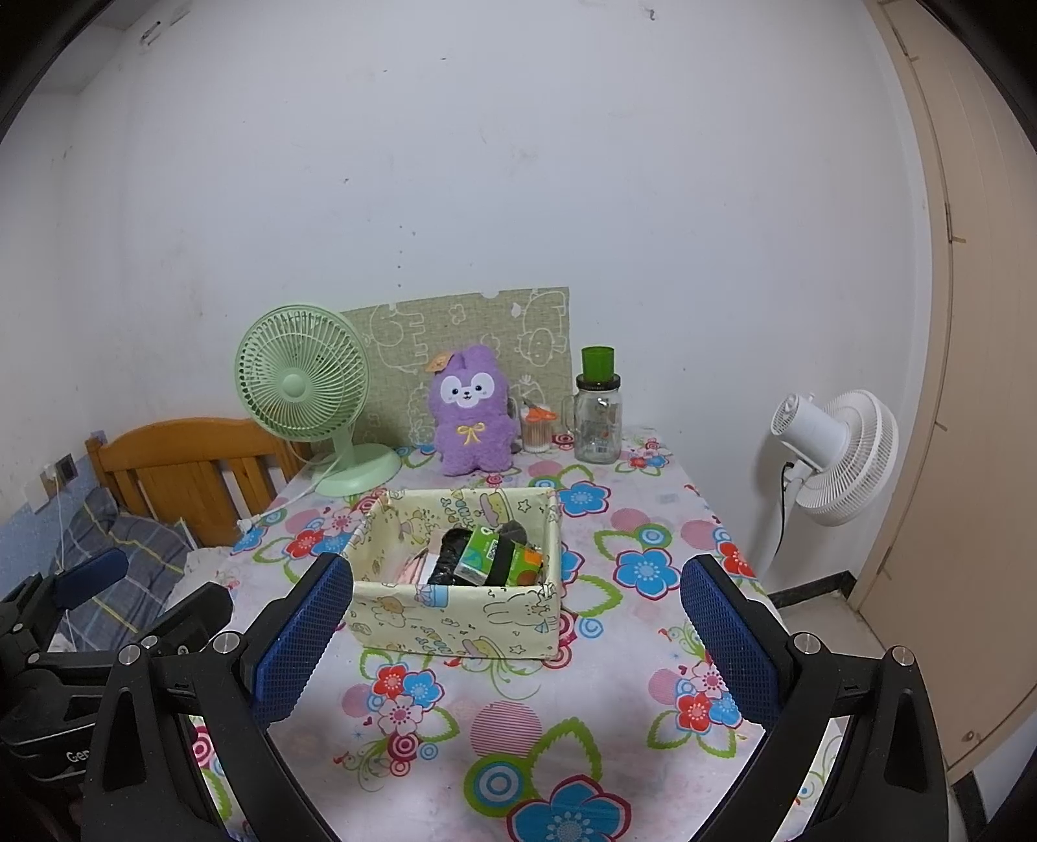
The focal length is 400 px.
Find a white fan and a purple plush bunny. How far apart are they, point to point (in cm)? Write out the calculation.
White fan: at (844, 442), depth ~ 57.8 cm
Purple plush bunny: at (477, 431), depth ~ 64.7 cm
Gap in the image plane ~ 69.7 cm
Depth gap = 64.7 - 57.8 = 6.9 cm
Straight-line distance = sqrt(gap in the image plane**2 + depth gap**2) = sqrt(69.7**2 + 6.9**2) = 70.0 cm
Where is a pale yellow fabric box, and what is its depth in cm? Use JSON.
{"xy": [459, 621], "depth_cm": 30.3}
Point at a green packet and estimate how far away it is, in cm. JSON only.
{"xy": [520, 562], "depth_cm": 36.8}
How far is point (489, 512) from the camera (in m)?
0.433
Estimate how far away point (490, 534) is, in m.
0.381
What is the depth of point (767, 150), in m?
0.531
